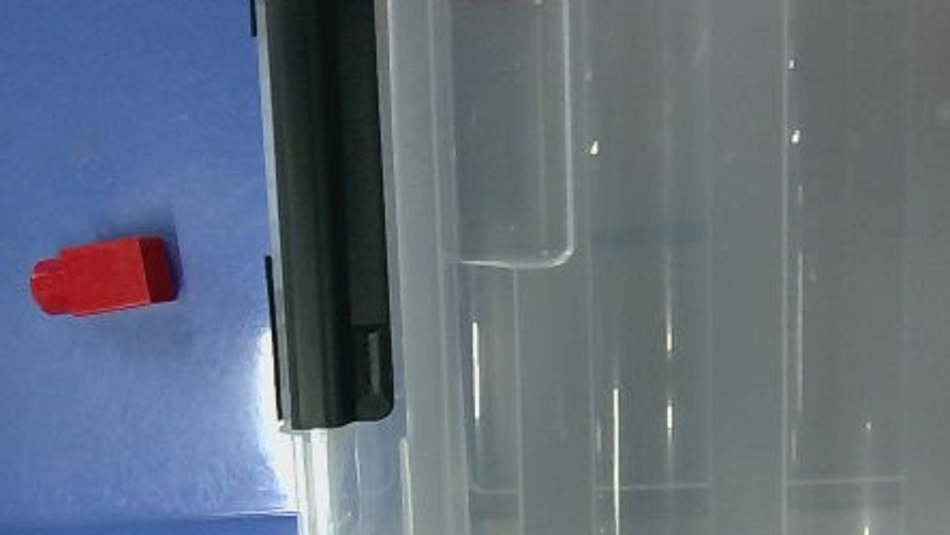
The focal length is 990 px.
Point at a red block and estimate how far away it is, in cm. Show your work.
Pixel: (103, 277)
Endpoints: (97, 243), (108, 311)
Size in pixels = sqrt((108 - 97)^2 + (311 - 243)^2) = 69 px
Real size ≈ 3.1 cm
Distance from the camera = focal length * real size / size in pixels = 990 * 3.1 / 69 = 44.5 cm
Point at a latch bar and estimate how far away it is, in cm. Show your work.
Pixel: (328, 148)
Endpoints: (271, 140), (380, 135)
Size in pixels = sqrt((380 - 271)^2 + (140 - 135)^2) = 109 px
Real size ≈ 3.3 cm
Distance from the camera = focal length * real size / size in pixels = 990 * 3.3 / 109 = 30.0 cm
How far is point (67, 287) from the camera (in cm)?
45.2
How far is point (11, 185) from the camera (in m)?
0.474
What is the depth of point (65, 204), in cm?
47.5
